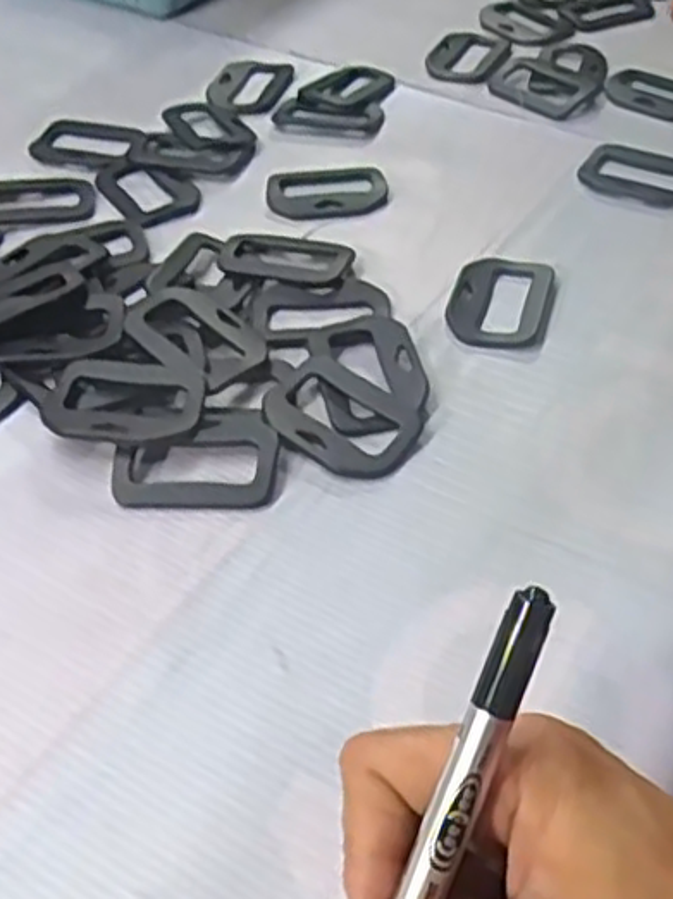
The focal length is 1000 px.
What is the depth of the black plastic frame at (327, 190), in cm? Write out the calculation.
Endpoints: (265, 198), (388, 189)
Real size ~ 6.3 cm
Apparent size = sqrt((388 - 265)**2 + (198 - 189)**2) = 123 px
Depth = focal length * real size / apparent size = 1000 * 6.3 / 123 = 51.2 cm
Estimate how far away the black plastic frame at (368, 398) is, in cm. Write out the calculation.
Endpoints: (282, 381), (403, 463)
Real size ~ 5.7 cm
Apparent size = sqrt((403 - 282)**2 + (463 - 381)**2) = 146 px
Depth = focal length * real size / apparent size = 1000 * 5.7 / 146 = 39.0 cm
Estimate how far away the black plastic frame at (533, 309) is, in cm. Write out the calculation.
Endpoints: (447, 303), (552, 303)
Real size ~ 4.7 cm
Apparent size = 552 - 447 = 105 px
Depth = focal length * real size / apparent size = 1000 * 4.7 / 105 = 44.8 cm
